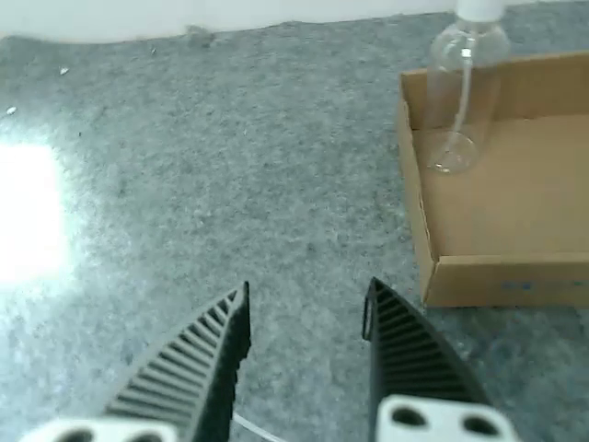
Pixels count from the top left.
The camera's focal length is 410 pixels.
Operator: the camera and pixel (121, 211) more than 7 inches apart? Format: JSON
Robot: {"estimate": true}
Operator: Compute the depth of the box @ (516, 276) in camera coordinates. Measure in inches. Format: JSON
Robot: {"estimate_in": 8.0}
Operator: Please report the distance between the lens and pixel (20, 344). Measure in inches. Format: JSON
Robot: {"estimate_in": 10.8}
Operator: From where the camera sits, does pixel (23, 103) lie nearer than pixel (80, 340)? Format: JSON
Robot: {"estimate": false}
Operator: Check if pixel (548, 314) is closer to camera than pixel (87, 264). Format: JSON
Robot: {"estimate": true}
